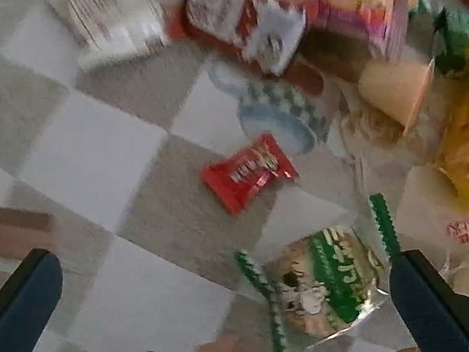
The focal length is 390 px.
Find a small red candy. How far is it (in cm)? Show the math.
Position in the image: (237, 179)
Endpoints: (215, 194), (282, 152)
Apparent size = sqrt((282 - 215)^2 + (194 - 152)^2) = 79 px
Actual size ≈ 4.1 cm
Distance = focal length * actual size / apparent size = 390 * 4.1 / 79 = 20.2 cm
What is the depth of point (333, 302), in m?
0.161
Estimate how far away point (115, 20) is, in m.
0.214
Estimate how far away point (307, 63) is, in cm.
23.2
